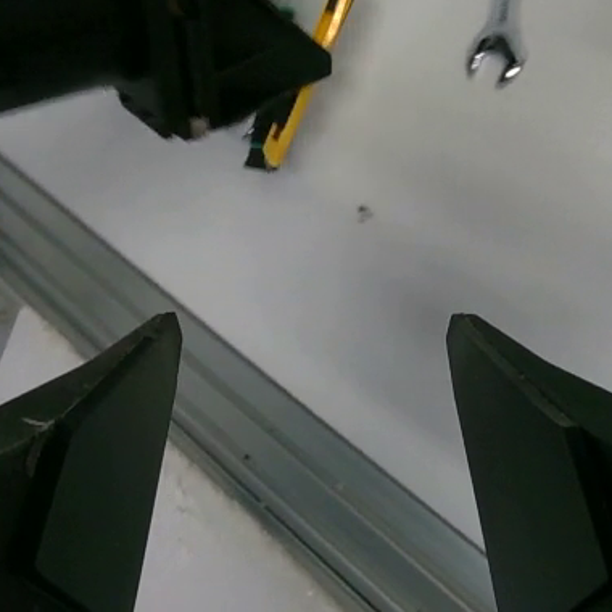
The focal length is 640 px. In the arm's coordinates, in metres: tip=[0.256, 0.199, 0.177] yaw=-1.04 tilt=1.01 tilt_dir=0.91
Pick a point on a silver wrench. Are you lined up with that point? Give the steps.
Silver wrench: at (500, 41)
Going straight down, the gripper lands at: (510, 295)
Gap right in the picture ≈ 0.000 m
Gap up in the picture ≈ 0.127 m
Picture right, in the arm's axes = (cos(yaw), sin(yaw)) = (cos(-1.04), sin(-1.04)) = (0.506, -0.862)
Picture up, in the arm's axes = (-sin(yaw), cos(yaw)) = (0.862, 0.506)
Move = gap right * picture right + gap up * picture up = 0.000 * (0.506, -0.862) + 0.127 * (0.862, 0.506) = (0.109, 0.064) m
Goal = tip + move = (0.256, 0.199) + (0.109, 0.064) = (0.365, 0.263) m
Distance to move = sqrt(0.109^2 + 0.064^2) = 0.126 m
Lined up (within 0.02 m)? 0.126 >= 0.02, so no
